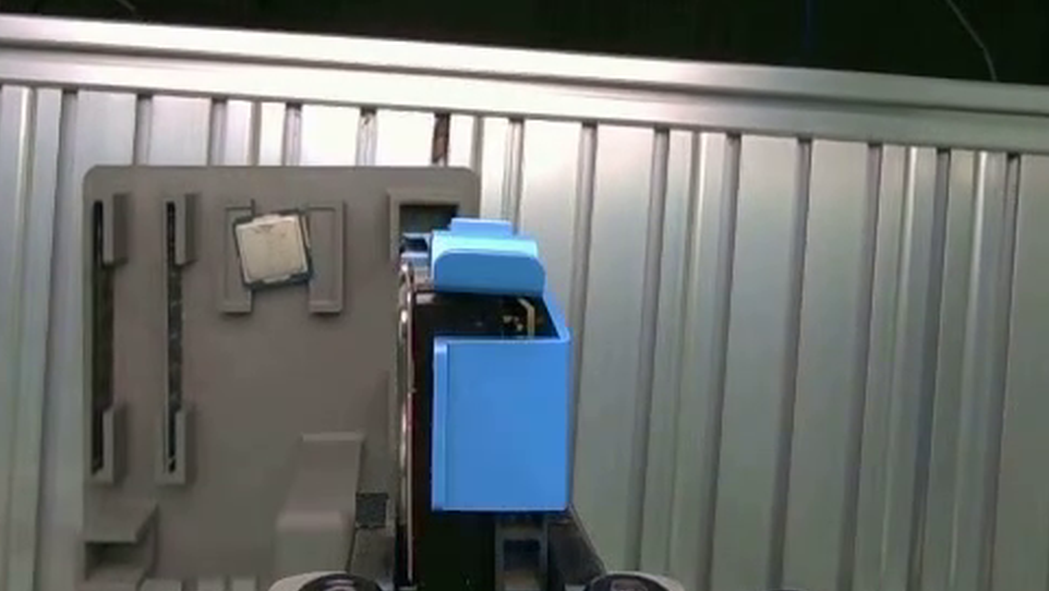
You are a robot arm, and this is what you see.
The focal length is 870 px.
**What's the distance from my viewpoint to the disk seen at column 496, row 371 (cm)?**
12.5 cm

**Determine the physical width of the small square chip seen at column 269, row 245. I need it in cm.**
3.4 cm

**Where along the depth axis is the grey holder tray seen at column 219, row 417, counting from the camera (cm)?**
44.9 cm

